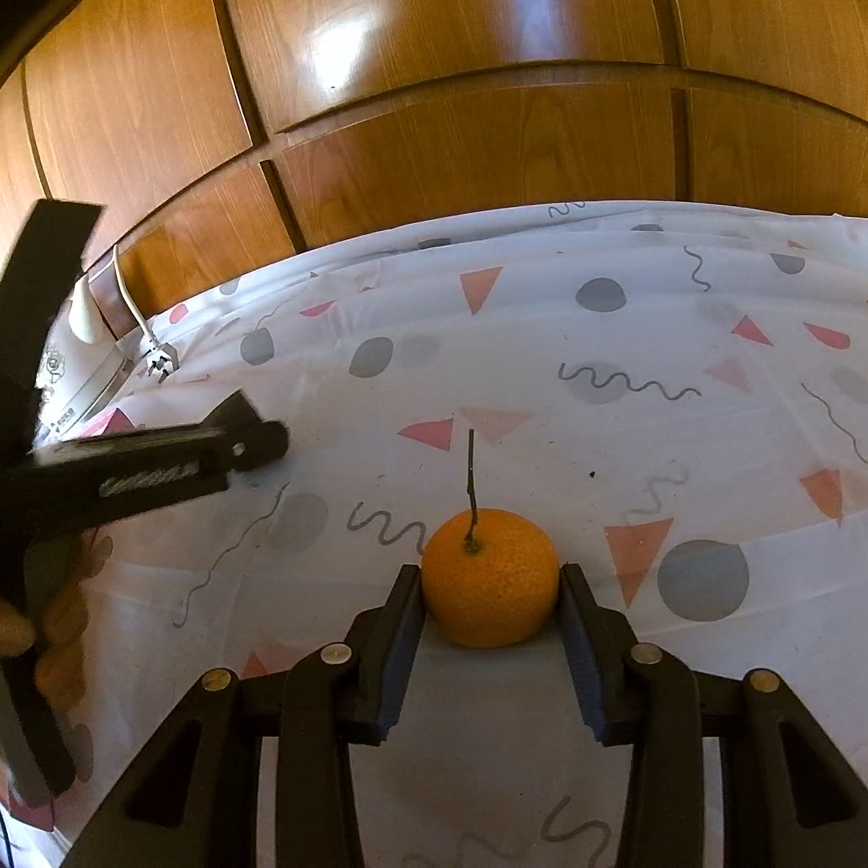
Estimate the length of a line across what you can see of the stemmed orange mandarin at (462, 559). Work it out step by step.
Physical size ~ 3.3 cm
Edges: (422, 589), (523, 517)
Size in the image = sqrt((523 - 422)**2 + (589 - 517)**2) = 124 px
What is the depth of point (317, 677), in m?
0.067
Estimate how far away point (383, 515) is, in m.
0.153
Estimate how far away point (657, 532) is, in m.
0.128
